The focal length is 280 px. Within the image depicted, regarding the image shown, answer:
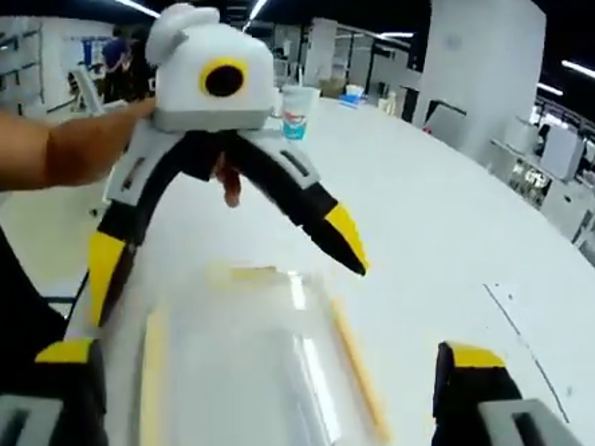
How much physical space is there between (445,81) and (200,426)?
3352 mm

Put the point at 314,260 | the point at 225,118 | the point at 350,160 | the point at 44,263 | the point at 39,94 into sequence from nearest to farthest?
1. the point at 225,118
2. the point at 314,260
3. the point at 350,160
4. the point at 44,263
5. the point at 39,94

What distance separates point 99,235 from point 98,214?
6.315 feet

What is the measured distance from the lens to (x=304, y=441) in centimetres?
17.8

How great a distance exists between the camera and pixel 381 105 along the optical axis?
1.570 metres

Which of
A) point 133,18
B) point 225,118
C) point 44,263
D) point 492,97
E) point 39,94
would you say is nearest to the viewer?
point 225,118

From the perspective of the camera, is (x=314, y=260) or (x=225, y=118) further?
(x=314, y=260)

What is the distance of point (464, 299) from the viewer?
0.343m

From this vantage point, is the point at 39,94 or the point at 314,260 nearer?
the point at 314,260

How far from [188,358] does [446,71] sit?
335.4 cm

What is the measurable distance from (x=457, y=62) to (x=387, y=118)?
183.9 cm

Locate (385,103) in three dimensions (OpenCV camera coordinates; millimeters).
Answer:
(542, -710, 1541)

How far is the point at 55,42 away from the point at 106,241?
6.576 meters

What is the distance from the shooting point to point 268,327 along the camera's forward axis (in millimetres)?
272

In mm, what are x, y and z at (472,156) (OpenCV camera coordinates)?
(1733, -645, 2339)

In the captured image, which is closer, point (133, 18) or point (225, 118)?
point (225, 118)

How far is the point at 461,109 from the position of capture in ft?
7.702

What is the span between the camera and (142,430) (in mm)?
154

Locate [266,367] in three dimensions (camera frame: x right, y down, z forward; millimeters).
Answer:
(-26, 132, 233)

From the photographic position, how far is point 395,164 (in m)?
0.771

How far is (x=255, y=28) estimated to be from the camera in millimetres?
5318

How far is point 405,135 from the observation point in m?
1.131

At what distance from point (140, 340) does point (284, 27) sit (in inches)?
270.26
